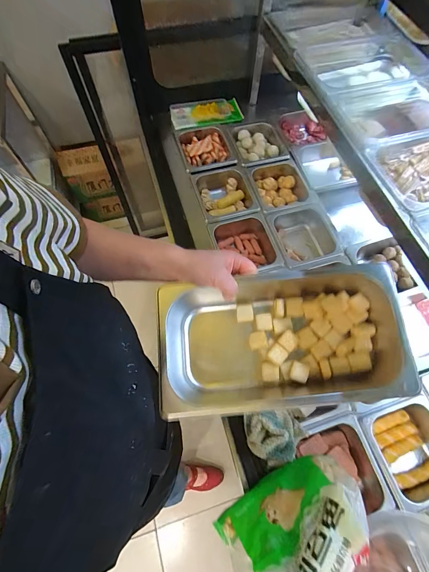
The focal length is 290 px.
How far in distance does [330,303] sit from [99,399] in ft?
1.077

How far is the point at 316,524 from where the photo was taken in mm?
362

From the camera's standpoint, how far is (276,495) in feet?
1.531

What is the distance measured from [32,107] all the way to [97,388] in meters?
1.497

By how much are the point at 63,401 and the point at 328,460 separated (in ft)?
1.631

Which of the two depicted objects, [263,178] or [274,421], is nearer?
[274,421]

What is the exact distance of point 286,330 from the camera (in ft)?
1.333

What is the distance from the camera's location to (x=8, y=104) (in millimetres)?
1258

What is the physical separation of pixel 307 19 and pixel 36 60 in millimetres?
933

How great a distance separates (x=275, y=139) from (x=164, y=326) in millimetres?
849

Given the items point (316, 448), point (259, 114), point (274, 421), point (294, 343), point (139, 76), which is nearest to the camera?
point (294, 343)

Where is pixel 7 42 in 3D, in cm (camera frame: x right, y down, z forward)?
(-72.3, -85.4, 105.5)

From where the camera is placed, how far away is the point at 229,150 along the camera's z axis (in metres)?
0.909

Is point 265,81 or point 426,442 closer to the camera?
point 426,442

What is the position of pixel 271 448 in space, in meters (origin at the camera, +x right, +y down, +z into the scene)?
(0.106, 0.296, 0.510)

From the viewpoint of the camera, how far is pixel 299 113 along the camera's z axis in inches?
37.98

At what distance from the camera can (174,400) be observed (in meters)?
0.353

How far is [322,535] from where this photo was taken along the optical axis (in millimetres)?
344

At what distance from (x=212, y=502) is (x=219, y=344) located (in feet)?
2.572

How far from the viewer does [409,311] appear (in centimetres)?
74.2

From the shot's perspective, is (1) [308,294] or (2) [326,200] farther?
(2) [326,200]

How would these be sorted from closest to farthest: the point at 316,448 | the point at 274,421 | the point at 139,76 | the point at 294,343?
the point at 294,343
the point at 274,421
the point at 316,448
the point at 139,76

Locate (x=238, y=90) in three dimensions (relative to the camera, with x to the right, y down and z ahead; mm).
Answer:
(85, -648, 955)
